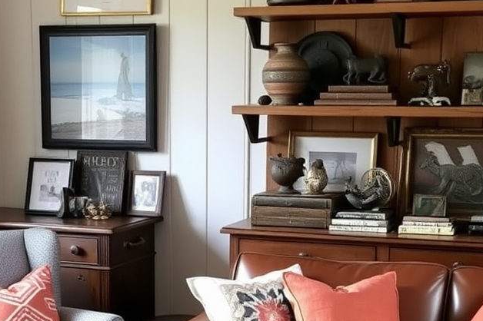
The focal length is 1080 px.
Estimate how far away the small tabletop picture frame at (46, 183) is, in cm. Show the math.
Edge pixels: (49, 158), (49, 216)
Physical size ≈ 29.0 cm
Apparent size = 216 - 158 = 58 px
Depth = focal length × physical size / apparent size = 1080 × 29.0 / 58 = 540.0 cm
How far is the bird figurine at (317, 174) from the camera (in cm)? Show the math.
Edge pixels: (316, 159), (315, 194)
Physical size ≈ 15.4 cm
Apparent size = √((316 - 315)² + (194 - 159)²) = 35 px
Depth = focal length × physical size / apparent size = 1080 × 15.4 / 35 = 475.2 cm
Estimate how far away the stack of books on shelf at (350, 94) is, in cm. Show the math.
Edge pixels: (314, 101), (396, 101)
Physical size ≈ 35.0 cm
Apparent size = 396 - 314 = 82 px
Depth = focal length × physical size / apparent size = 1080 × 35.0 / 82 = 461.0 cm
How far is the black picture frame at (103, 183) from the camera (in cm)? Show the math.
Edge pixels: (112, 150), (113, 215)
Physical size ≈ 31.8 cm
Apparent size = √((113 - 112)² + (215 - 150)²) = 65 px
Depth = focal length × physical size / apparent size = 1080 × 31.8 / 65 = 528.4 cm
